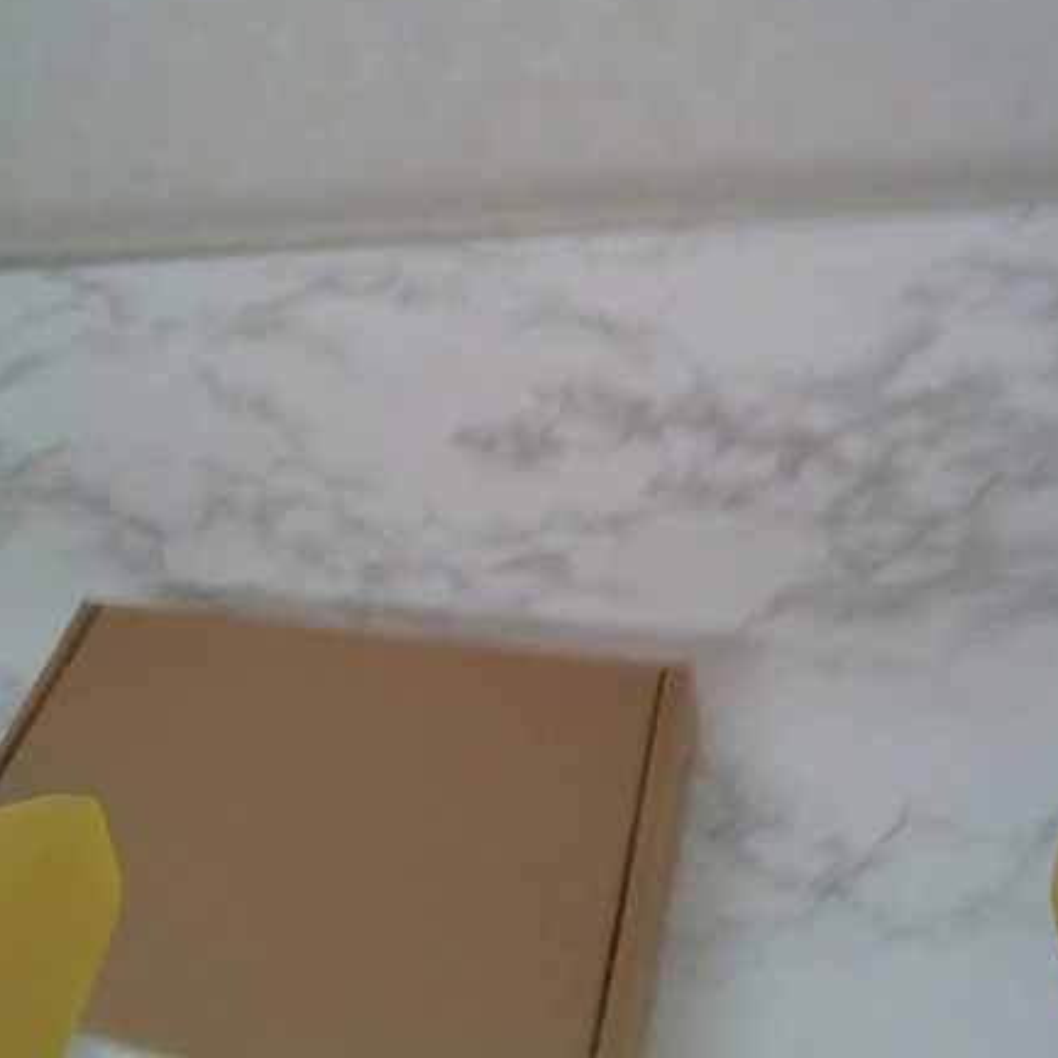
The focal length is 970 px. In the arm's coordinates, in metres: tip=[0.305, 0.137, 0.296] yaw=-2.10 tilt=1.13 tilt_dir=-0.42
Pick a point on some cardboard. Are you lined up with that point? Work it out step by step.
Cardboard: pixel (397, 844)
Spot straight below the gripper: below the picture
Offset right in the picture: about -0.121 m
Offset up in the picture: about 0.084 m
Picture right, in the arm's axes = (cos(yaw), sin(yaw)) = (cos(-2.10), sin(-2.10)) = (-0.505, -0.863)
Picture up, in the arm's axes = (-sin(yaw), cos(yaw)) = (0.863, -0.505)
Move = offset right * picture right + offset up * picture up = -0.121 * (-0.505, -0.863) + 0.084 * (0.863, -0.505) = (0.134, 0.062) m
Target = tip + move = (0.305, 0.137) + (0.134, 0.062) = (0.439, 0.199) m
Length of the move = sqrt(0.134^2 + 0.062^2) = 0.148 m
Lined up (within 0.02 m)? 0.148 >= 0.02, so no
